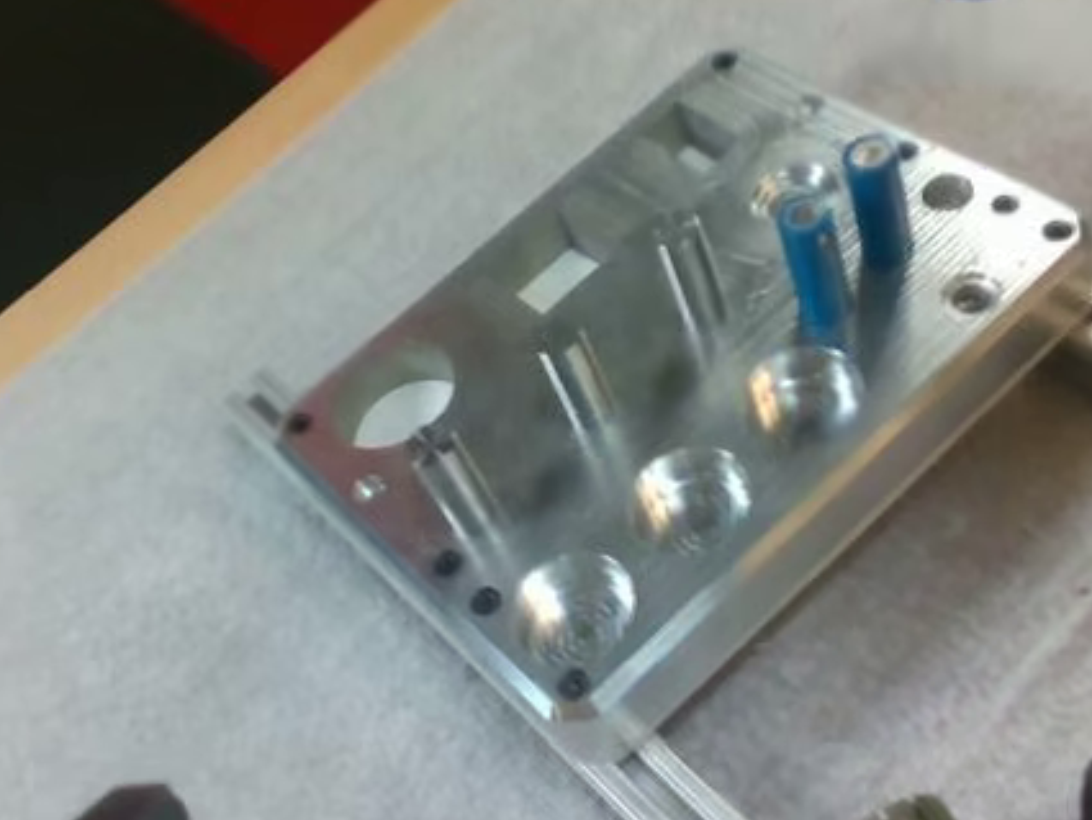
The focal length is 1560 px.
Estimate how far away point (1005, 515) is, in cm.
53.3
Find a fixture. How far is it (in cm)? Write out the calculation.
Pixel: (484, 399)
Endpoints: (502, 696), (1018, 179)
Span in the image = sqrt((1018 - 502)**2 + (696 - 179)**2) = 730 px
True span ~ 25.1 cm
Depth = focal length * true span / span in the image = 1560 * 25.1 / 730 = 53.6 cm
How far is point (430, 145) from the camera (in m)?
0.738
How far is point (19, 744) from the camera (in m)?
0.597
